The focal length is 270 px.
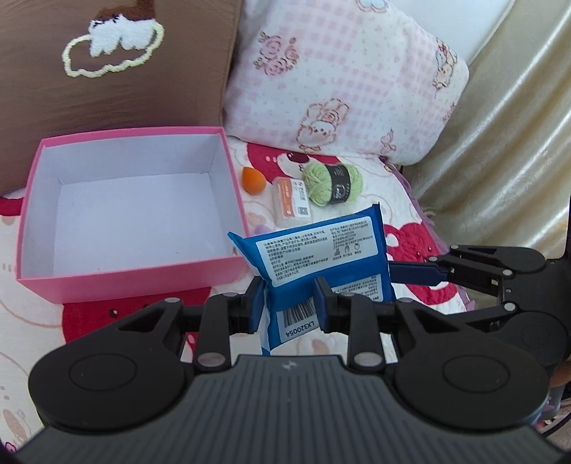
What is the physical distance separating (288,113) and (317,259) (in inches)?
15.44

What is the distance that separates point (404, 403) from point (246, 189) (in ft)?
1.44

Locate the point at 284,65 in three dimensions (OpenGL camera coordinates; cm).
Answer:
(-0.6, 26.2, -39.9)

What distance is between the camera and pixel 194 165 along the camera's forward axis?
421 millimetres

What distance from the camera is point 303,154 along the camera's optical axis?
575 millimetres

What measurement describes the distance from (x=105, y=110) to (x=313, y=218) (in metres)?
0.40

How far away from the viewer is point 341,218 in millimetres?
179

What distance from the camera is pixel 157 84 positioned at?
31.6 centimetres

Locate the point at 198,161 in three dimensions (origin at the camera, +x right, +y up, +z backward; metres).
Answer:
(-0.148, 0.097, -0.417)

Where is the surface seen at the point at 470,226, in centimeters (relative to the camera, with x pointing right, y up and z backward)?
(60.6, -2.2, -73.4)

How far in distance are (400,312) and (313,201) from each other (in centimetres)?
42.2

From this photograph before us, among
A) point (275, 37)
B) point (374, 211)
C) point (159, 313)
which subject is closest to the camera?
point (159, 313)

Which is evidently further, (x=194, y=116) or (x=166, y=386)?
(x=194, y=116)

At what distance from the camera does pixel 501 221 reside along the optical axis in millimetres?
637

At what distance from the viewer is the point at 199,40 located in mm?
304

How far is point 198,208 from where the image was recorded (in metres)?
0.41

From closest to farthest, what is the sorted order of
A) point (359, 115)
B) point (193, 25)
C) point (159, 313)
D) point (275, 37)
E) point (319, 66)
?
point (159, 313)
point (193, 25)
point (275, 37)
point (319, 66)
point (359, 115)

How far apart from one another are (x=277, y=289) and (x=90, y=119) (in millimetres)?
366

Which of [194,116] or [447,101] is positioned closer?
[194,116]

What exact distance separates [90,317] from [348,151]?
617 mm

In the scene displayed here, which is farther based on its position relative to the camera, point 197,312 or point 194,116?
point 194,116

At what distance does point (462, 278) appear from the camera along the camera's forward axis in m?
0.16

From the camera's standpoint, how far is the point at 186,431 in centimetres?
3.6
